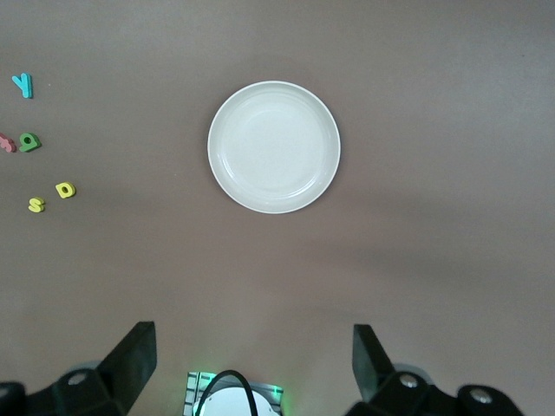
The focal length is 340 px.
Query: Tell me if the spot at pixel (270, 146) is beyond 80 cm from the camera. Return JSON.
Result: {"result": false}
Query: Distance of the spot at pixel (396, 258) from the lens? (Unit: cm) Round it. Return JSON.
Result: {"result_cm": 58}
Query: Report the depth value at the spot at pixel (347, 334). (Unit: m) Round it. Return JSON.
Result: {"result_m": 0.64}
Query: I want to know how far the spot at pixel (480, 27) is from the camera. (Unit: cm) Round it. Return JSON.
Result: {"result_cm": 46}
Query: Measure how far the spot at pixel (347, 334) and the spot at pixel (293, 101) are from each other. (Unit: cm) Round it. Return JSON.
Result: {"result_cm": 44}
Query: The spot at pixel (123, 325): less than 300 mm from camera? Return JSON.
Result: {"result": false}
